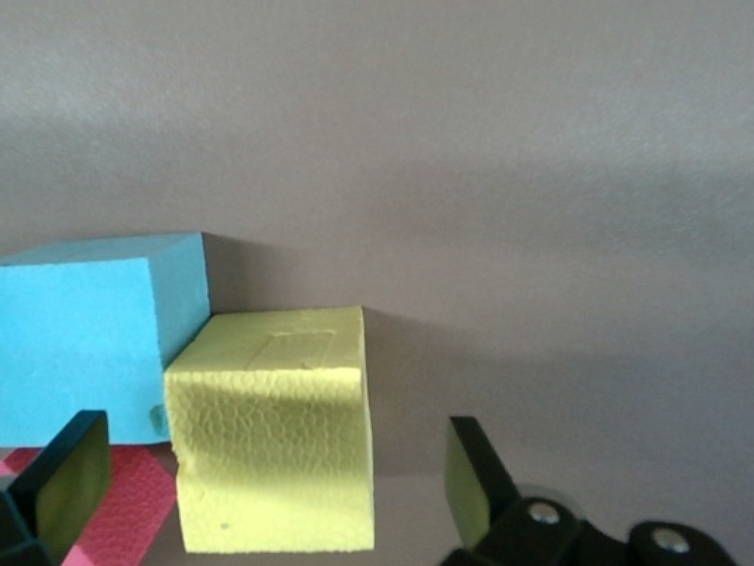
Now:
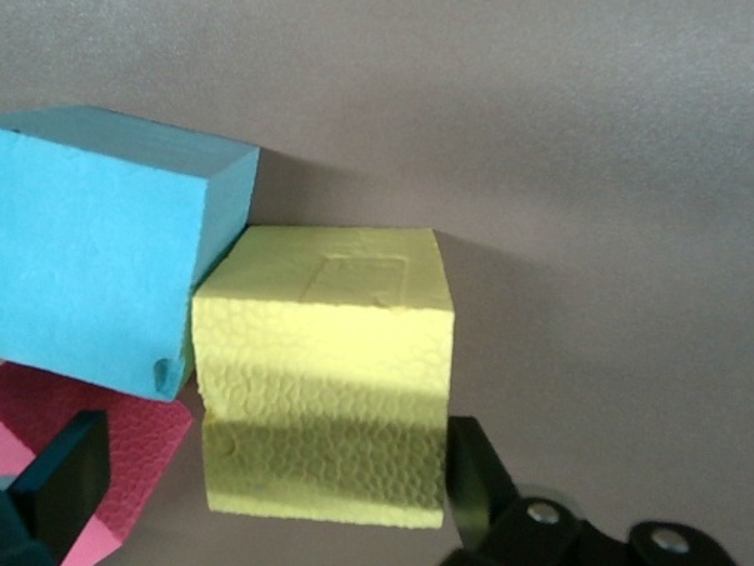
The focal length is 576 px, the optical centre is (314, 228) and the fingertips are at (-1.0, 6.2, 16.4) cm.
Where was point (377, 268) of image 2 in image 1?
[309, 341]
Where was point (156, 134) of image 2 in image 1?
[122, 241]
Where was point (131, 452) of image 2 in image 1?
[128, 518]
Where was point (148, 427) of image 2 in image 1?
[143, 497]
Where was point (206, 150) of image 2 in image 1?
[157, 241]
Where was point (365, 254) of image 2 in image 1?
[303, 330]
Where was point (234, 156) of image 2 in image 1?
[177, 239]
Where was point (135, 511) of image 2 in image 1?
out of view
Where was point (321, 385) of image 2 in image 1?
[267, 435]
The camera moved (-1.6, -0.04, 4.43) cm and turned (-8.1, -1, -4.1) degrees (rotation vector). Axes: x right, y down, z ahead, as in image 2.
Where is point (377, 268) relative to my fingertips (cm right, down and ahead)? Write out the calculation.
In image 1: (309, 341)
Lens distortion: small
Without the rotation = (309, 341) rotated by (8.1, 1, 4.1) degrees = (314, 258)
Parallax in x = 314 − 377 = -63 px
Pixels from centre = 314 − 314 = 0 px
Depth = (focal length × move right − pixels from centre × move ahead) / parallax = (576 × (-1.6) − 0 × 4.43) / (-63) = (-921.6 − 0) / (-63) = -921.6 / (-63) = 14.6 cm
Right of the camera = (x − centre x) × depth / focal length = (377 − 314) × 14.6 / 576 = 1.6 cm
Down from the camera = (y − centre y) × depth / focal length = (268 − 228) × 14.6 / 576 = 1.0 cm
From the fingertips = (right, down, depth) − fingertips = (1.6, 1.0, 14.6) − (-1.0, 6.2, 16.4) = (2.6, -5.2, -1.8) cm
Between the fingers? no
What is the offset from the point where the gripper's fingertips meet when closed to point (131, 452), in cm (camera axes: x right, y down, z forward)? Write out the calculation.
In image 1: (128, 518)
Lens distortion: small
Without the rotation = (128, 518) rotated by (8.1, 1, 4.1) degrees = (133, 408)
Parallax in y = 408 − 452 = -44 px
Pixels from centre = 408 − 228 = 180 px
Depth = (focal length × move down − pixels from centre × move ahead) / parallax = (576 × (-0.04) − 180 × 4.43) / (-44) = (-23.04 − 797.4) / (-44) = -820.44 / (-44) = 18.6 cm
Right of the camera = (x − centre x) × depth / focal length = (131 − 314) × 18.6 / 576 = -5.9 cm
Down from the camera = (y − centre y) × depth / focal length = (452 − 228) × 18.6 / 576 = 7.2 cm
From the fingertips = (right, down, depth) − fingertips = (-5.9, 7.2, 18.6) − (-1.0, 6.2, 16.4) = (-4.9, 1.0, 2.2) cm
Between the fingers? no
